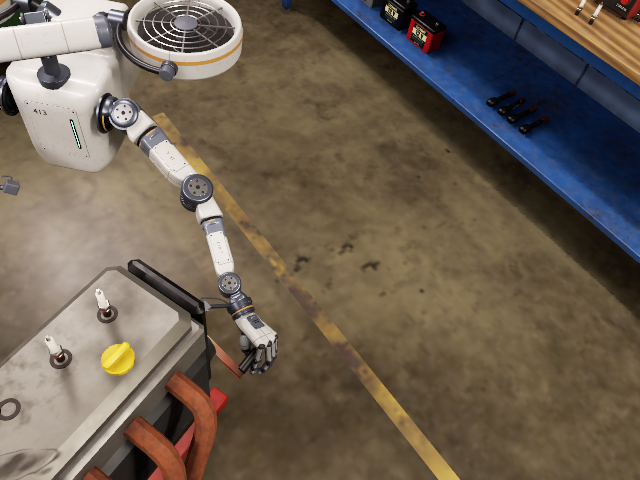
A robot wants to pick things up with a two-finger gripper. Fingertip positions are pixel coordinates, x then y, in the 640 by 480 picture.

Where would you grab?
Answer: [[111, 353], [135, 372]]

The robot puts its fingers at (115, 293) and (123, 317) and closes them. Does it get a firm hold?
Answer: No

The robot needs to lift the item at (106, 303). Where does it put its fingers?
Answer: [[86, 310], [119, 292]]

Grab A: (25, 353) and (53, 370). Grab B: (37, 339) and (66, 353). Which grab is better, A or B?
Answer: B

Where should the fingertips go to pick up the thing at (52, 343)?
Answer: [[42, 353], [63, 340]]

